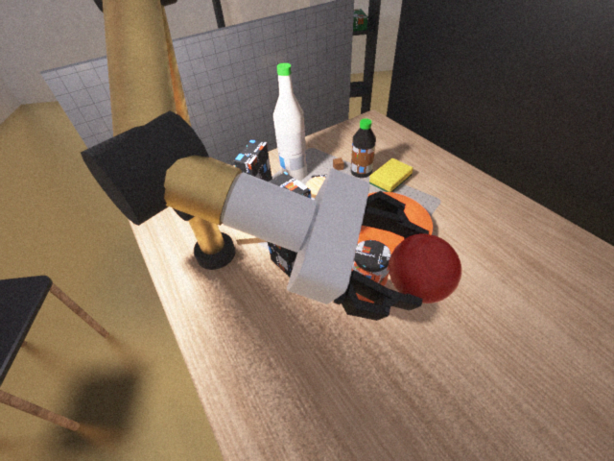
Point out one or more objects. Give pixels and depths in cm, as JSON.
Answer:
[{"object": "sponge", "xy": [390, 175], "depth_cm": 88.4}, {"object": "bottle", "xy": [363, 150], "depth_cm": 85.8}]

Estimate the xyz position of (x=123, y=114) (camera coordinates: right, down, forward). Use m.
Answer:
(-0.148, -0.093, 0.263)

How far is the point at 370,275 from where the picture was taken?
580 mm

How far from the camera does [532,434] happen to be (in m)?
0.49

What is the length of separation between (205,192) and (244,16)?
1.97 meters

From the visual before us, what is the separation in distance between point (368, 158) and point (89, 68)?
722 mm

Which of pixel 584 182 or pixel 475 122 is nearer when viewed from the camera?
pixel 584 182

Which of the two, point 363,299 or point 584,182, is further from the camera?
point 584,182

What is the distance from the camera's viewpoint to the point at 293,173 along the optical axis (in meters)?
0.91

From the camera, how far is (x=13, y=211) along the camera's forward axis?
7.131 feet

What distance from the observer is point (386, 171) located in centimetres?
89.6

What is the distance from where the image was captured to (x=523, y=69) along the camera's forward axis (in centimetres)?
79.4

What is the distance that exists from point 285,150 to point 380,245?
0.40 metres

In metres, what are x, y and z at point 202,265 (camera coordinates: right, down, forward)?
(-0.231, 0.078, 0.725)

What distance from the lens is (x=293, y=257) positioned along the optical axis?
2.169ft

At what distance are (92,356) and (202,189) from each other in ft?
5.31

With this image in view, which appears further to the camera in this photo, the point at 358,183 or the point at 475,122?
the point at 475,122

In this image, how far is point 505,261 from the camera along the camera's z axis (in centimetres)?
70.9
